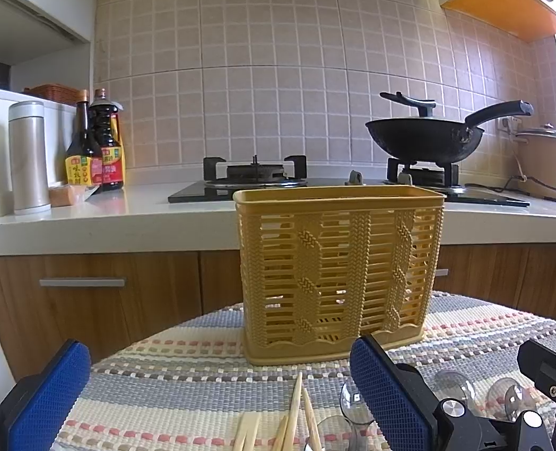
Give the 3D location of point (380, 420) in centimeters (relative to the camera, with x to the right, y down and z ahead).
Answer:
(3.3, 5.7, 8.3)

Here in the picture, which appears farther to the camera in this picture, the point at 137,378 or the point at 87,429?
the point at 137,378

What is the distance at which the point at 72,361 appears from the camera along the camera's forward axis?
81 mm

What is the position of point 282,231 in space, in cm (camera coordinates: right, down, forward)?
(0.3, 0.5, 24.5)

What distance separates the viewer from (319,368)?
0.875 feet

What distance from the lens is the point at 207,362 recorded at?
272 mm

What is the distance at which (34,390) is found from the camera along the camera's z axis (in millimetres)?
61

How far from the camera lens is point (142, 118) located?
902 mm

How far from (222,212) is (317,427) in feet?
0.877

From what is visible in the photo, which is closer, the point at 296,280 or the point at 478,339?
the point at 296,280

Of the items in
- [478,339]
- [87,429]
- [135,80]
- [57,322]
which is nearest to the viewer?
[87,429]

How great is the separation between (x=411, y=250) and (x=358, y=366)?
0.619 feet

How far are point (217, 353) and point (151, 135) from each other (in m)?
0.811

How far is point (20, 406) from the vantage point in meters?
0.053

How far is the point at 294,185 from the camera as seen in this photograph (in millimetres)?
649

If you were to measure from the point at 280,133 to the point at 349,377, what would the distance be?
0.821 meters

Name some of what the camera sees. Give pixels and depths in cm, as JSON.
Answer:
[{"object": "tan slotted utensil basket", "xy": [338, 271], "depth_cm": 25.8}, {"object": "gas stove", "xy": [253, 176], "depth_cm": 67.3}, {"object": "striped woven cloth", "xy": [168, 409], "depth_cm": 21.1}, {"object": "black wok", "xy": [428, 139], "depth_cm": 64.4}, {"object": "kitchen counter", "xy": [94, 218], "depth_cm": 37.3}, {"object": "steel flask", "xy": [28, 157], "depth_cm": 42.5}]

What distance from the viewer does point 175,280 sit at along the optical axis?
41.6 cm
